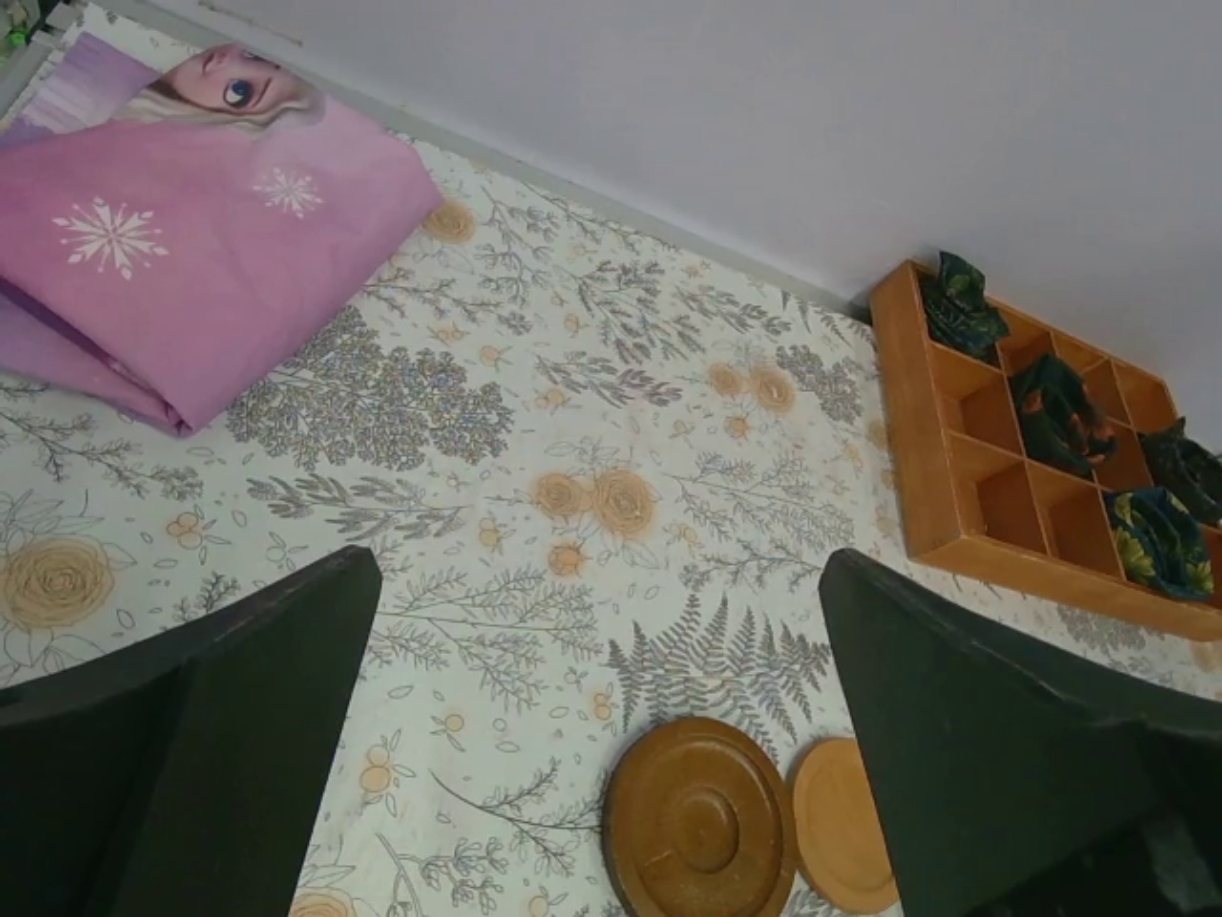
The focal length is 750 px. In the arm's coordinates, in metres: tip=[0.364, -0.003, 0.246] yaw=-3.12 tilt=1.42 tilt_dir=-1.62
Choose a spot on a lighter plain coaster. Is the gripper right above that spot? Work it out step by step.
Lighter plain coaster: at (841, 822)
Spot straight below the gripper: (378, 747)
Gap right in the picture ≈ 0.253 m
Gap up in the picture ≈ -0.022 m
Picture right, in the arm's axes = (cos(yaw), sin(yaw)) = (cos(-3.12), sin(-3.12)) = (-1.000, -0.022)
Picture up, in the arm's axes = (-sin(yaw), cos(yaw)) = (0.022, -1.000)
Move = gap right × picture right + gap up × picture up = 0.253 × (-1.000, -0.022) + (-0.022) × (0.022, -1.000) = (-0.253, 0.016) m
New position = tip + move = (0.364, -0.003) + (-0.253, 0.016) = (0.111, 0.013) m
Length of the move = √((-0.253)² + 0.016²) = 0.254 m
Lined up (within 0.02 m)? 0.254 ≥ 0.02, so no
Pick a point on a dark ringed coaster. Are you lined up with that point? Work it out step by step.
Dark ringed coaster: at (699, 822)
Spot straight below the gripper: (378, 747)
Gap right in the picture ≈ 0.161 m
Gap up in the picture ≈ -0.025 m
Picture right, in the arm's axes = (cos(yaw), sin(yaw)) = (cos(-3.12), sin(-3.12)) = (-1.000, -0.022)
Picture up, in the arm's axes = (-sin(yaw), cos(yaw)) = (0.022, -1.000)
Move = gap right × picture right + gap up × picture up = 0.161 × (-1.000, -0.022) + (-0.025) × (0.022, -1.000) = (-0.162, 0.021) m
New position = tip + move = (0.364, -0.003) + (-0.162, 0.021) = (0.202, 0.018) m
Length of the move = √((-0.162)² + 0.021²) = 0.163 m
Lined up (within 0.02 m)? 0.163 ≥ 0.02, so no
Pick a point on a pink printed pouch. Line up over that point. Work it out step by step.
Pink printed pouch: at (191, 249)
Spot straight below the gripper: (378, 747)
Gap right in the picture ≈ -0.127 m
Gap up in the picture ≈ 0.203 m
Picture right, in the arm's axes = (cos(yaw), sin(yaw)) = (cos(-3.12), sin(-3.12)) = (-1.000, -0.022)
Picture up, in the arm's axes = (-sin(yaw), cos(yaw)) = (0.022, -1.000)
Move = gap right × picture right + gap up × picture up = -0.127 × (-1.000, -0.022) + 0.203 × (0.022, -1.000) = (0.131, -0.200) m
New position = tip + move = (0.364, -0.003) + (0.131, -0.200) = (0.495, -0.203) m
Length of the move = √(0.131² + (-0.200)²) = 0.239 m
Lined up already (within 0.02 m)? 0.239 ≥ 0.02, so no
